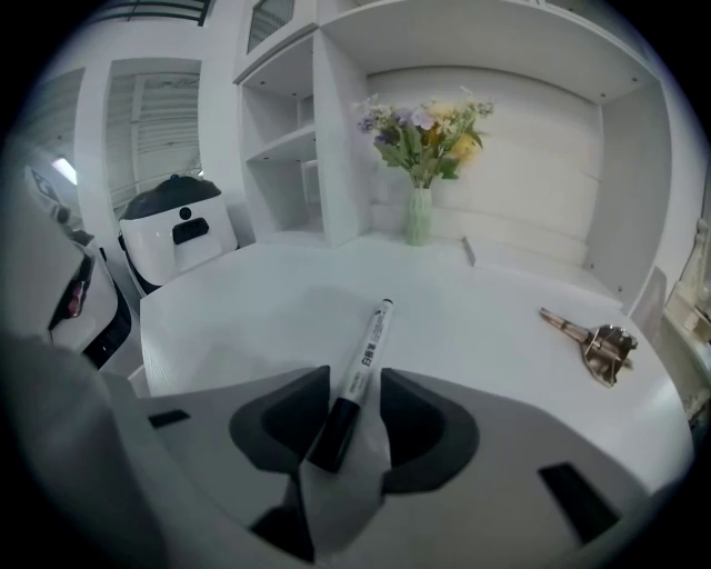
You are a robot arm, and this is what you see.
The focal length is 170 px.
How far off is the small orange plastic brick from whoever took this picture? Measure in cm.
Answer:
No small orange plastic brick visible.
Give the pixel coordinates of a black cap.
Answer:
[332, 428]
How far off is the point at [304, 409] from the point at [509, 245]? Measure in cm.
Answer:
55.4cm.
